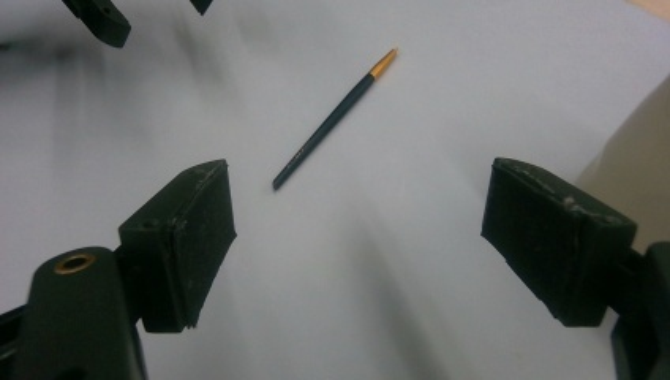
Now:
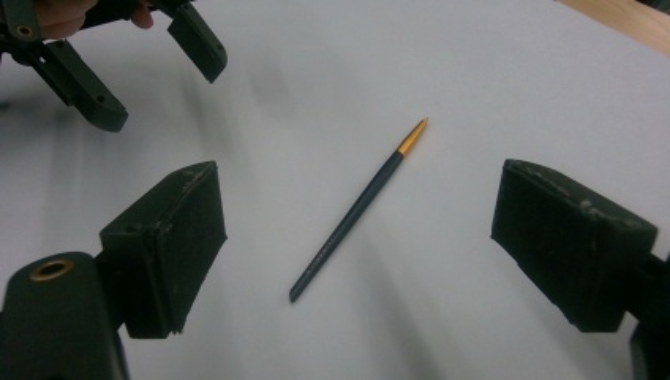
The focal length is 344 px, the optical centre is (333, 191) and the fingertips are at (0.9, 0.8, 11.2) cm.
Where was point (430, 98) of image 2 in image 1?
[400, 31]
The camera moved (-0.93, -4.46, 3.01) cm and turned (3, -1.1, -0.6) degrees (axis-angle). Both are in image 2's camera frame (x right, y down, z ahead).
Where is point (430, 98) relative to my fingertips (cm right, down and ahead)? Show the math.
Same point in image 1: (400, 31)
Lens distortion: small
Without the rotation = (400, 31) rotated by (-3, 1.1, 0.6) degrees = (407, 53)
Disparity in y = 53 - 98 = -45 px
Pixels from centre = 53 - 191 = -138 px
Depth = (focal length * move down - pixels from centre * move ahead) / disparity = (344 * (-4.46) - (-138) * 3.01) / (-45) = (-1534.24 - (-415.38)) / (-45) = -1118.86 / (-45) = 24.9 cm
Right of the camera = (x - centre x) * depth / focal length = (430 - 333) * 24.9 / 344 = 7.0 cm
Down from the camera = (y - centre y) * depth / focal length = (98 - 191) * 24.9 / 344 = -6.7 cm
Offset = (right, down, depth) - fingertips = (7.0, -6.7, 24.9) - (0.9, 0.8, 11.2) = (6.1, -7.5, 13.7) cm
Between the fingers? no
